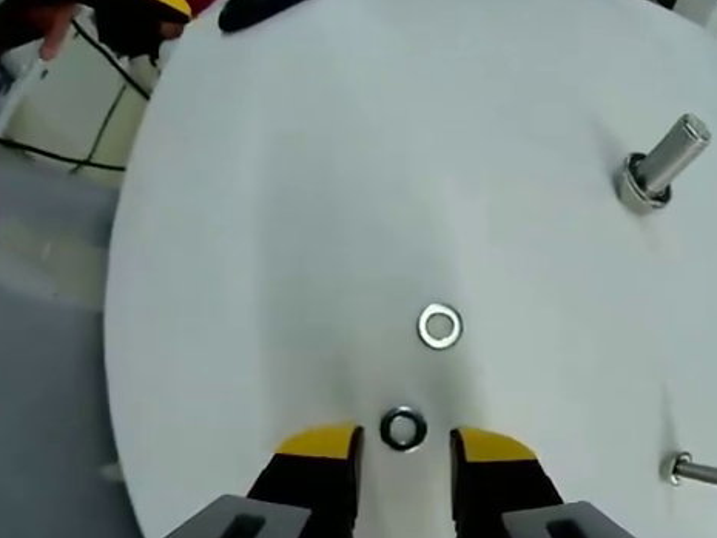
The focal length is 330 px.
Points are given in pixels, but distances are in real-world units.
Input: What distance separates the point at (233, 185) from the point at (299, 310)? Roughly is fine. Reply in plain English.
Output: It's about 84 millimetres.
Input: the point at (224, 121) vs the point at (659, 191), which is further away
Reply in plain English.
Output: the point at (224, 121)
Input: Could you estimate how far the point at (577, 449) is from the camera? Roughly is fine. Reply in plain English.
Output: 102 millimetres from the camera.
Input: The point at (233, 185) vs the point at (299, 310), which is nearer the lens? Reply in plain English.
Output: The point at (299, 310) is in front.
